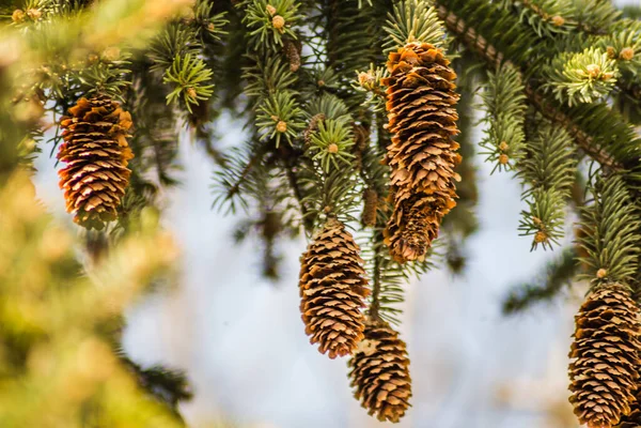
Q1. Can I get the width of the spruce branch @ column 504, row 117? [mm] No need to be exact. Digits only.
A1. 21

